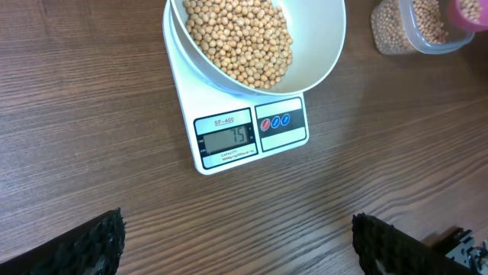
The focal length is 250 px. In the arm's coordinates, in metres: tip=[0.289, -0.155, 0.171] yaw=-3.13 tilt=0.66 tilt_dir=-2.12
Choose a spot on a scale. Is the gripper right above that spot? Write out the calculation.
Scale: at (245, 127)
Going straight down, the gripper lands at: (178, 183)
Gap right in the picture: about 0.069 m
Gap up in the picture: about 0.062 m
Picture right, in the arm's axes = (cos(yaw), sin(yaw)) = (cos(-3.13), sin(-3.13)) = (-1.000, -0.012)
Picture up, in the arm's axes = (-sin(yaw), cos(yaw)) = (0.012, -1.000)
Move = gap right * picture right + gap up * picture up = 0.069 * (-1.000, -0.012) + 0.062 * (0.012, -1.000) = (-0.068, -0.063) m
New position = tip + move = (0.289, -0.155) + (-0.068, -0.063) = (0.221, -0.218) m
Length of the move = sqrt((-0.068)^2 + (-0.063)^2) = 0.093 m
Lined up (within 0.02 m)? 0.093 >= 0.02, so no
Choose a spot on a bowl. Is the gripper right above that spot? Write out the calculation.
Bowl: at (316, 16)
Going straight down, the gripper lands at: (178, 183)
Gap right in the picture: about 0.125 m
Gap up in the picture: about 0.177 m
Picture right, in the arm's axes = (cos(yaw), sin(yaw)) = (cos(-3.13), sin(-3.13)) = (-1.000, -0.012)
Picture up, in the arm's axes = (-sin(yaw), cos(yaw)) = (0.012, -1.000)
Move = gap right * picture right + gap up * picture up = 0.125 * (-1.000, -0.012) + 0.177 * (0.012, -1.000) = (-0.123, -0.178) m
New position = tip + move = (0.289, -0.155) + (-0.123, -0.178) = (0.166, -0.333) m
Length of the move = sqrt((-0.123)^2 + (-0.178)^2) = 0.216 m
Lined up (within 0.02 m)? 0.216 >= 0.02, so no
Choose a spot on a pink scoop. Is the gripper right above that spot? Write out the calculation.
Pink scoop: at (460, 21)
Going straight down, the gripper lands at: (178, 183)
Gap right in the picture: about 0.364 m
Gap up in the picture: about 0.221 m
Picture right, in the arm's axes = (cos(yaw), sin(yaw)) = (cos(-3.13), sin(-3.13)) = (-1.000, -0.012)
Picture up, in the arm's axes = (-sin(yaw), cos(yaw)) = (0.012, -1.000)
Move = gap right * picture right + gap up * picture up = 0.364 * (-1.000, -0.012) + 0.221 * (0.012, -1.000) = (-0.361, -0.225) m
New position = tip + move = (0.289, -0.155) + (-0.361, -0.225) = (-0.072, -0.380) m
Length of the move = sqrt((-0.361)^2 + (-0.225)^2) = 0.425 m
Lined up (within 0.02 m)? 0.425 >= 0.02, so no
